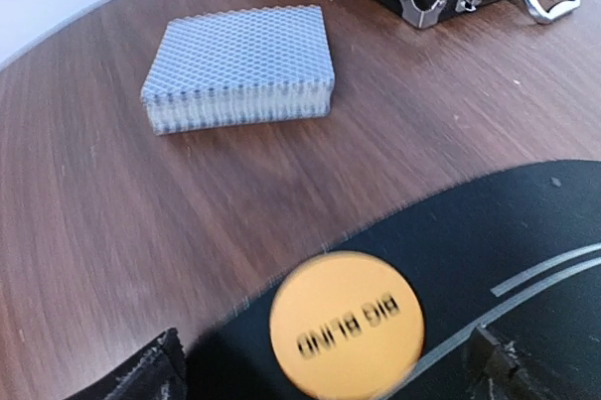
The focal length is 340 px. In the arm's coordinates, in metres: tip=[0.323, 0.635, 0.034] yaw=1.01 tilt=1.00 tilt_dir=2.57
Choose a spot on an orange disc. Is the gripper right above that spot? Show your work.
Orange disc: pixel (345, 329)
Going straight down, the gripper lands at: (328, 355)
Offset right in the image ≈ 0.005 m
Offset up in the image ≈ 0.008 m
Image right, in the arm's axes = (cos(yaw), sin(yaw)) = (cos(1.01), sin(1.01)) = (0.532, 0.847)
Image up, in the arm's axes = (-sin(yaw), cos(yaw)) = (-0.847, 0.532)
Move = offset right × image right + offset up × image up = 0.005 × (0.532, 0.847) + 0.008 × (-0.847, 0.532) = (-0.004, 0.008) m
Target = tip + move = (0.323, 0.635) + (-0.004, 0.008) = (0.319, 0.643) m
Distance to move = √((-0.004)² + 0.008²) = 0.009 m
Lined up (within 0.02 m)? 0.009 < 0.02, so yes
